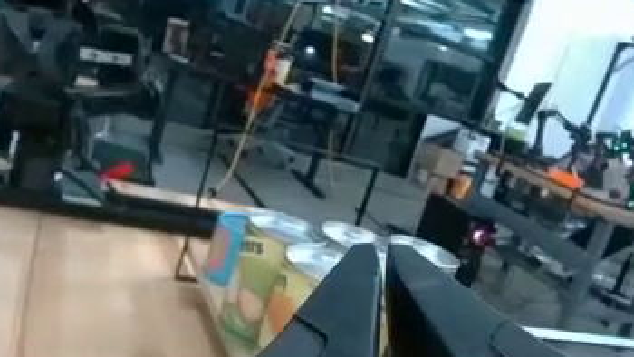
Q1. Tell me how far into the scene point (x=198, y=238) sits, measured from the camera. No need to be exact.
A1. 0.80 metres.

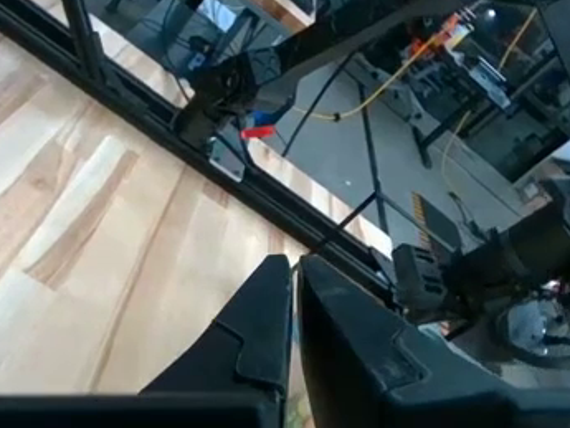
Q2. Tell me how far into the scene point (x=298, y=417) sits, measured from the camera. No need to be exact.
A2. 0.42 metres.

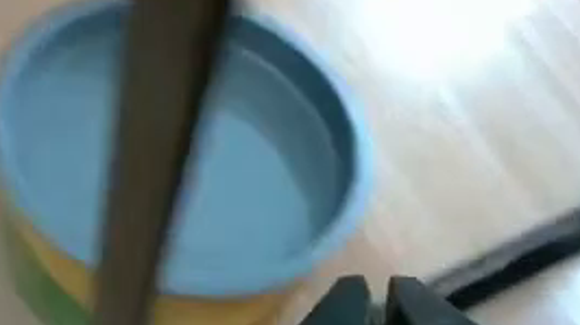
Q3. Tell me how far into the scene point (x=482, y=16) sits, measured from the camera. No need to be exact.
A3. 0.23 metres.

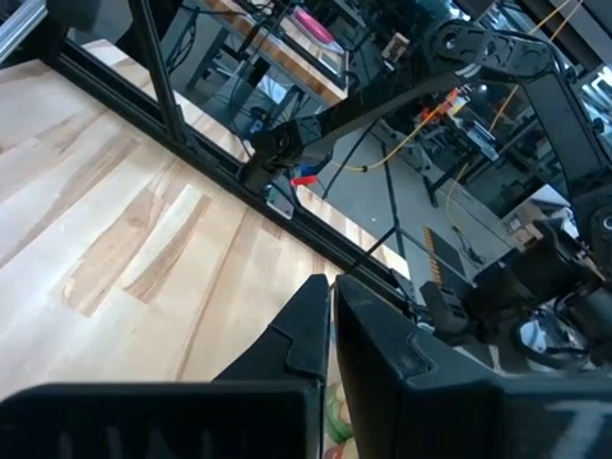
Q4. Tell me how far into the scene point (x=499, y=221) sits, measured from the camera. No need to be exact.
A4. 5.14 metres.

